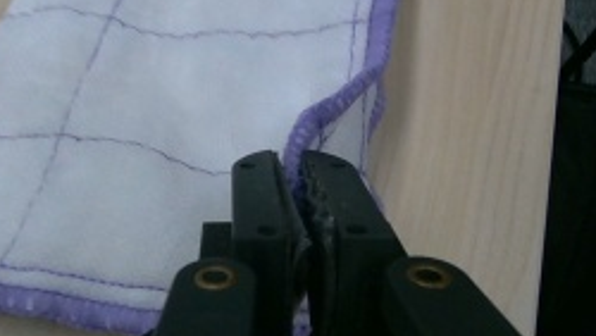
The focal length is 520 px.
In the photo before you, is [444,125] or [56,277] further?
[444,125]

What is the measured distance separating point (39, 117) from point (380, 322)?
11.4 cm

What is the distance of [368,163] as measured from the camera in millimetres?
143

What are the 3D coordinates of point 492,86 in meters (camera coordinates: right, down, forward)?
(0.058, -0.024, 0.161)

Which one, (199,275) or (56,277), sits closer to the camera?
(199,275)

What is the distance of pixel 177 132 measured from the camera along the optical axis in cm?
13.4

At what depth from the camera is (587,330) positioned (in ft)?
0.714

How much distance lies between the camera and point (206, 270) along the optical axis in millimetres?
72

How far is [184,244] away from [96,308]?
0.021 meters

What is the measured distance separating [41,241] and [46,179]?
0.067 feet

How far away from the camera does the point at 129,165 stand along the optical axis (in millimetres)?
128

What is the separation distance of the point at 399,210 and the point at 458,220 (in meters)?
0.015

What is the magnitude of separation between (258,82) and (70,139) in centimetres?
5.4

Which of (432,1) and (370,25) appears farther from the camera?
(432,1)

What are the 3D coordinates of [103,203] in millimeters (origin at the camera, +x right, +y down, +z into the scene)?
(-46, 9, 120)

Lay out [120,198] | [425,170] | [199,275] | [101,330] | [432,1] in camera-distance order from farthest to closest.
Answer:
[432,1] → [425,170] → [120,198] → [101,330] → [199,275]

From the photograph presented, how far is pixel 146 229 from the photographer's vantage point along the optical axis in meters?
0.113

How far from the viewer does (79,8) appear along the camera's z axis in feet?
0.535

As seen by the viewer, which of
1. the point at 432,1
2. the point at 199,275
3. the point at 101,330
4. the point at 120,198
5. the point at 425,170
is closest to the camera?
the point at 199,275

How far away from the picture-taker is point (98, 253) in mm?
109

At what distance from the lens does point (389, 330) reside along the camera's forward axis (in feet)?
0.245

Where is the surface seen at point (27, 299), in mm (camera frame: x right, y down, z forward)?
(-56, 27, 102)

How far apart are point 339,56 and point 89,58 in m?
0.078
